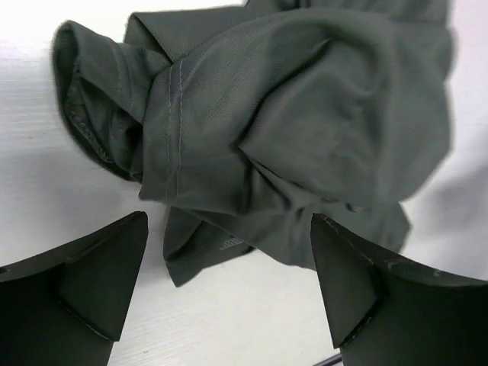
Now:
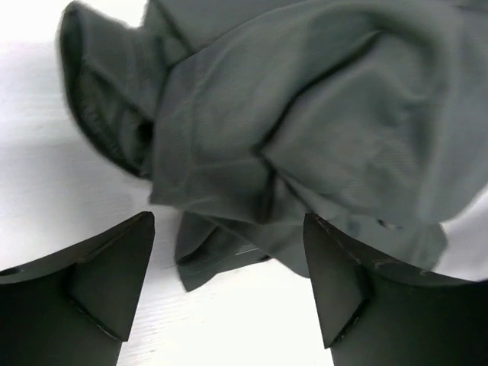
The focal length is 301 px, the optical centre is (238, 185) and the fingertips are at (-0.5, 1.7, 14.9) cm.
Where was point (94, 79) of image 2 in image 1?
[83, 90]
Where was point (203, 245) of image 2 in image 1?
[190, 241]
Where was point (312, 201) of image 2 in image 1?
[287, 191]
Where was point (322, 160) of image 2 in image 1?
[292, 152]
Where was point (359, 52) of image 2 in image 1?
[315, 58]
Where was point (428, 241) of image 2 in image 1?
[393, 223]
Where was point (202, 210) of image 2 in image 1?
[189, 205]
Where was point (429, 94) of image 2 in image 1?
[375, 91]
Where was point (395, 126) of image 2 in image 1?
[350, 119]
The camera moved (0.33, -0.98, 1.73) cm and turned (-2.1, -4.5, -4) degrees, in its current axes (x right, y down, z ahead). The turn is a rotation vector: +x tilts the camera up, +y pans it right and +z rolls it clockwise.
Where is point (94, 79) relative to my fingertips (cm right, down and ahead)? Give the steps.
Same point in image 1: (83, 90)
Lens distortion: small
Corrected for the turn = (83, 90) rotated by (2.1, 4.5, 4) degrees = (117, 72)
Parallax in x = 117 - 94 = 23 px
Pixels from centre = 117 - 238 = -121 px
Depth = (focal length · move right - pixels from centre · move ahead) / parallax = (301 · 0.33 - (-121) · 1.73) / 23 = (99.33 - (-209.33)) / 23 = 308.66 / 23 = 13.4 cm
Right of the camera = (x - centre x) · depth / focal length = (94 - 238) · 13.4 / 301 = -6.4 cm
Down from the camera = (y - centre y) · depth / focal length = (79 - 185) · 13.4 / 301 = -4.7 cm
From the fingertips = (right, down, depth) - fingertips = (-6.4, -4.7, 13.4) - (-0.5, 1.7, 14.9) = (-5.9, -6.4, -1.5) cm
Would closing now pinch that exact spot? no
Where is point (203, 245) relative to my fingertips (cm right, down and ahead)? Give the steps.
Same point in image 1: (190, 241)
Lens distortion: small
Corrected for the turn = (190, 241) rotated by (2.1, 4.5, 4) degrees = (211, 227)
Parallax in y = 227 - 245 = -18 px
Pixels from centre = 227 - 185 = 42 px
Depth = (focal length · move down - pixels from centre · move ahead) / parallax = (301 · (-0.98) - 42 · 1.73) / (-18) = (-294.98 - 72.66) / (-18) = -367.64 / (-18) = 20.4 cm
Right of the camera = (x - centre x) · depth / focal length = (203 - 238) · 20.4 / 301 = -2.4 cm
Down from the camera = (y - centre y) · depth / focal length = (245 - 185) · 20.4 / 301 = 4.1 cm
From the fingertips = (right, down, depth) - fingertips = (-2.4, 4.1, 20.4) - (-0.5, 1.7, 14.9) = (-1.9, 2.4, 5.5) cm
Would closing now pinch that exact spot? no
